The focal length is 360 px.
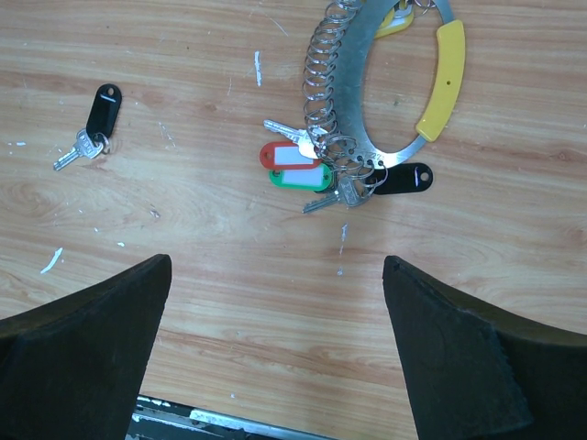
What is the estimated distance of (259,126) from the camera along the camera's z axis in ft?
0.916

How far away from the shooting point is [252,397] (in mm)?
309

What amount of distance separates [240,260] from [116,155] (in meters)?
0.138

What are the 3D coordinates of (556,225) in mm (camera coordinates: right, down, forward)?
(194, 6, 258)

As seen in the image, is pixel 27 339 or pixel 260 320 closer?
pixel 27 339

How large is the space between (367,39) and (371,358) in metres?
0.245

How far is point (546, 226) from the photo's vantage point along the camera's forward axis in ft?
0.850

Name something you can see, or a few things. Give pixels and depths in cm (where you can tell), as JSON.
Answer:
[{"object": "keys", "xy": [312, 170], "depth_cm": 27.3}, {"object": "black tag", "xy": [100, 113], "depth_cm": 29.3}, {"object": "keyring", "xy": [393, 156]}]

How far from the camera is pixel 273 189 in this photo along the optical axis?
28.4 cm

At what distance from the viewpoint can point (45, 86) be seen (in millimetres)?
300

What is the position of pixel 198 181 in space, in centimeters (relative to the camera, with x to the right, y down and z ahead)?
(-7.5, -2.9, 29.2)

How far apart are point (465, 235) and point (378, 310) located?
0.088 meters

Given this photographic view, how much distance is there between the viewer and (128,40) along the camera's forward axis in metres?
0.285

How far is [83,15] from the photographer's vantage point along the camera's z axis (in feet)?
0.944

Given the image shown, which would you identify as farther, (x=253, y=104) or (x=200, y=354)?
(x=200, y=354)

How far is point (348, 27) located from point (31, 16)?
26.1 cm

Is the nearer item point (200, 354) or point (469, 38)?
point (469, 38)

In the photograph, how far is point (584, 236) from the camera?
0.256 m
